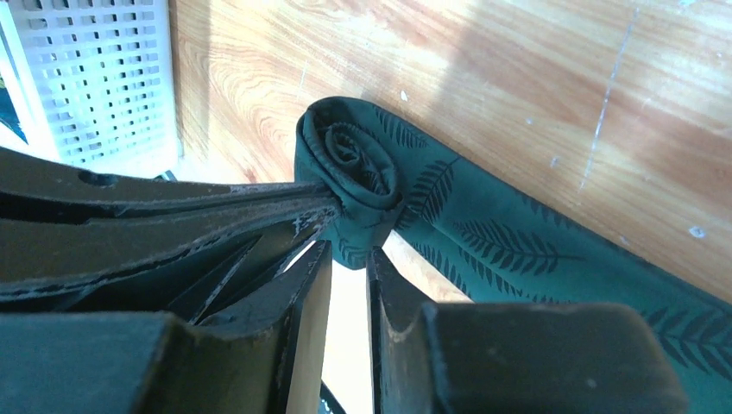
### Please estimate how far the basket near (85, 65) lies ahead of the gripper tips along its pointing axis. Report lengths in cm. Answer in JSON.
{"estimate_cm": 15.5}

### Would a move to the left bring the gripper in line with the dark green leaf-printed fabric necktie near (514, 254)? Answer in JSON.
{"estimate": false}

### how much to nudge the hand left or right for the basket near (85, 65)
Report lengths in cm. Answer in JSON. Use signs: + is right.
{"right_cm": -18.7}

